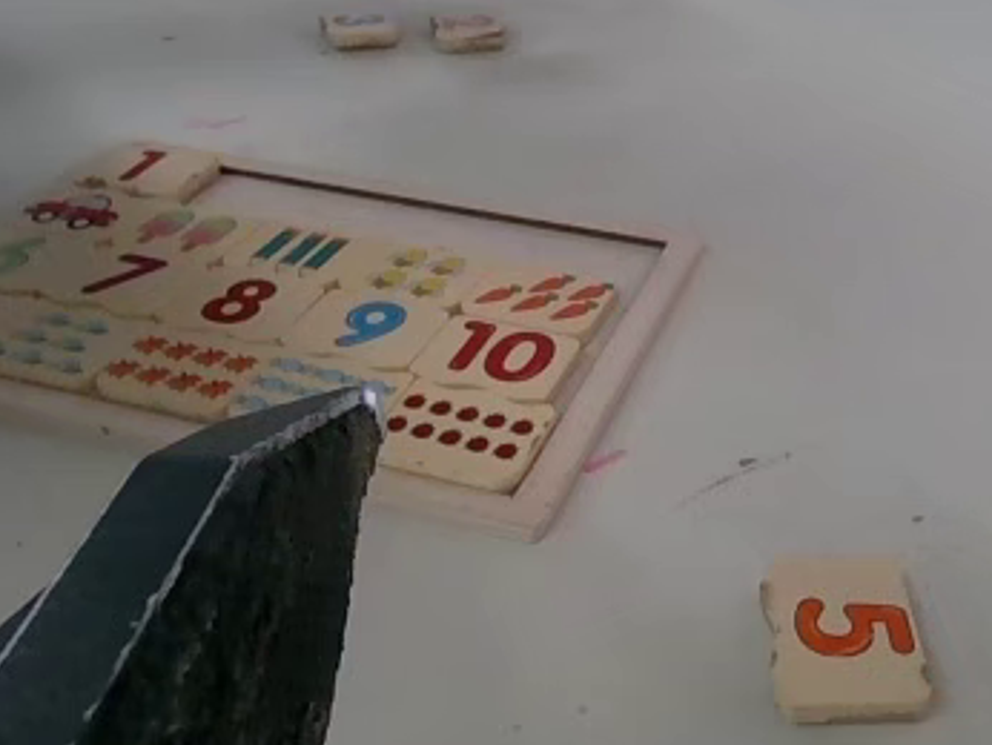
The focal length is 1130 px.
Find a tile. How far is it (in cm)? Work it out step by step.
Location: (841, 614)
Edge pixels: (774, 648), (916, 628)
Apparent size = √((916 - 774)² + (648 - 628)²) = 143 px
Real size ≈ 2.6 cm
Distance from the camera = focal length · real size / apparent size = 1130 · 2.6 / 143 = 20.5 cm
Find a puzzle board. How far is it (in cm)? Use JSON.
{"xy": [173, 287], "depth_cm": 29.5}
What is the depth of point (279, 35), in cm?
45.7
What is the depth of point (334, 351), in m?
0.273
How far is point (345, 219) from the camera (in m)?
0.333
